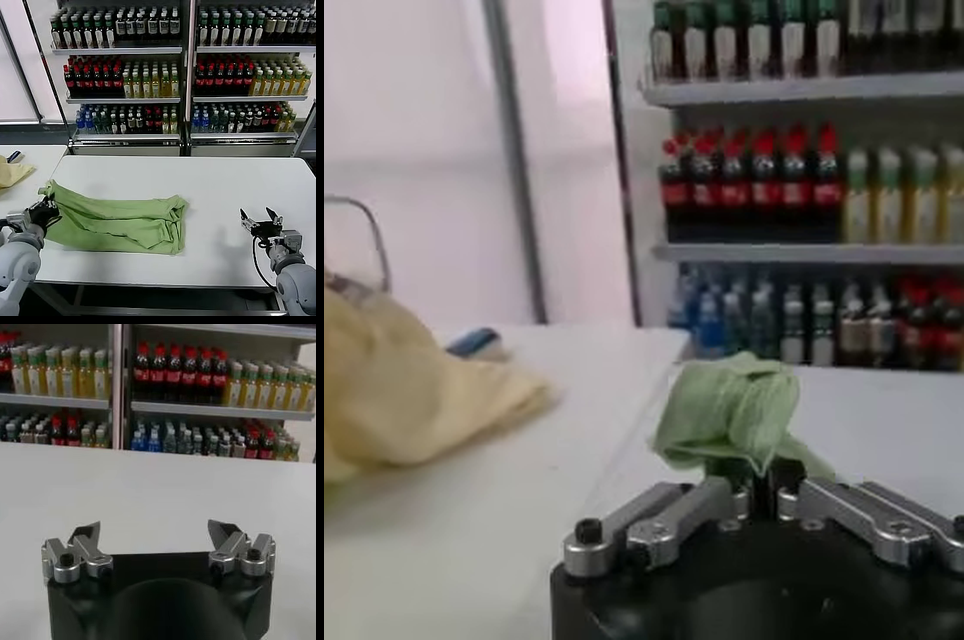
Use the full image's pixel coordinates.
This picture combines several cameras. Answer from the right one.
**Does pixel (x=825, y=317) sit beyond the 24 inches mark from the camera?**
yes

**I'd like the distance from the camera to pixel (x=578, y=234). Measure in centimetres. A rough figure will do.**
About 231 centimetres.

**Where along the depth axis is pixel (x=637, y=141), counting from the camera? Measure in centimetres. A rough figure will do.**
It's 136 centimetres away.

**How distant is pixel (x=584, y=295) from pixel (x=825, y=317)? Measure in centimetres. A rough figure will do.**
They're about 124 centimetres apart.

